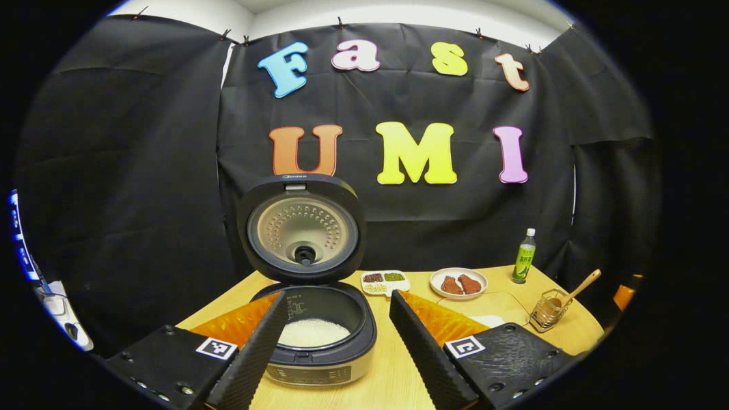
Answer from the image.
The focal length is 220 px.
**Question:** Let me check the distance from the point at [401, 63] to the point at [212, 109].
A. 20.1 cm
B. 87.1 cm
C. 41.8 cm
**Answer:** B.

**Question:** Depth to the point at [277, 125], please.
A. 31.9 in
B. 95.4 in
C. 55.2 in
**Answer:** A.

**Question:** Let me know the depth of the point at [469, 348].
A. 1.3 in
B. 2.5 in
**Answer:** B.

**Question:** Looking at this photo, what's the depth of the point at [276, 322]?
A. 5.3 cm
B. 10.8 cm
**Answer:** B.

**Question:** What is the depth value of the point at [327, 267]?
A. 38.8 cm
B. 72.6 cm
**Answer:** A.

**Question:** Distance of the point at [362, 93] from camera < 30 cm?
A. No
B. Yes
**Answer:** A.

